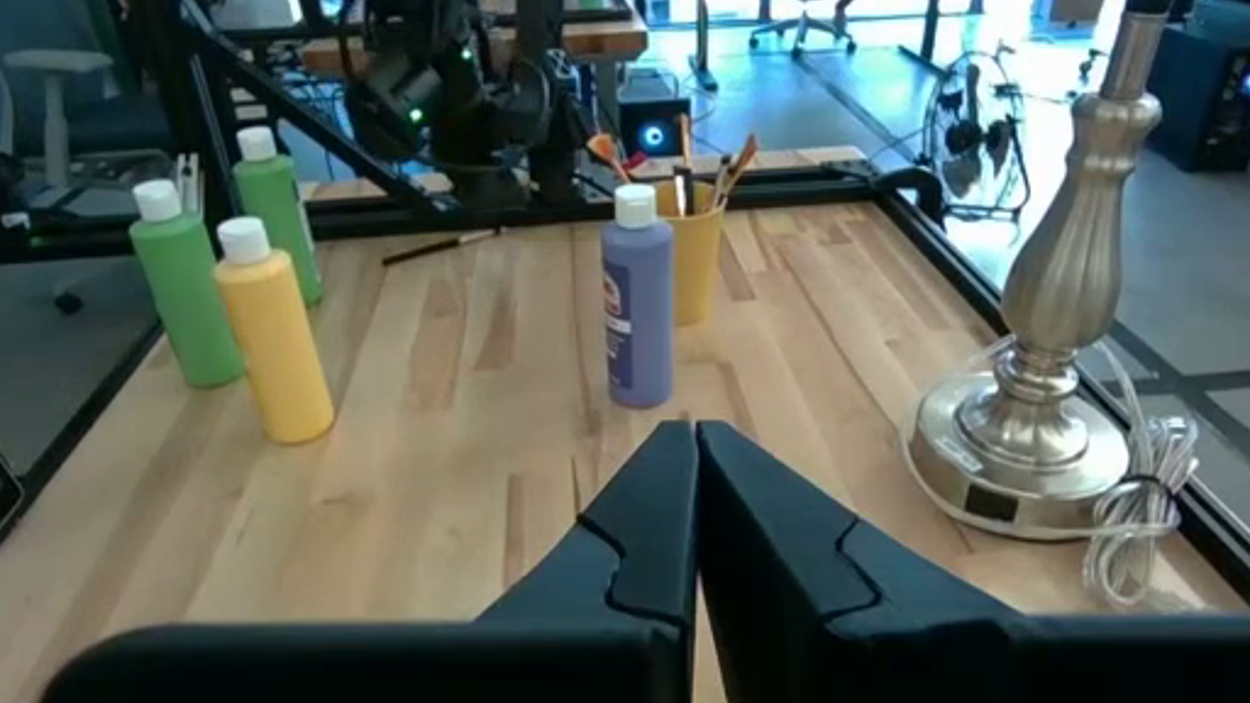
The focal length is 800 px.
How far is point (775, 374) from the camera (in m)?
0.62
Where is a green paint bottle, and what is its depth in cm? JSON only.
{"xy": [167, 233], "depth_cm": 56.4}
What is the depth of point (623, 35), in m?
1.61
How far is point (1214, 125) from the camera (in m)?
2.99
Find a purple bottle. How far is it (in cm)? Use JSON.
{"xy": [640, 237], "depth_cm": 52.7}
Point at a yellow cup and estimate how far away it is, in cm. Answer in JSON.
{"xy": [699, 230], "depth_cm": 64.1}
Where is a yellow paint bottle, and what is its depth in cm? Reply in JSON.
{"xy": [255, 274], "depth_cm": 50.1}
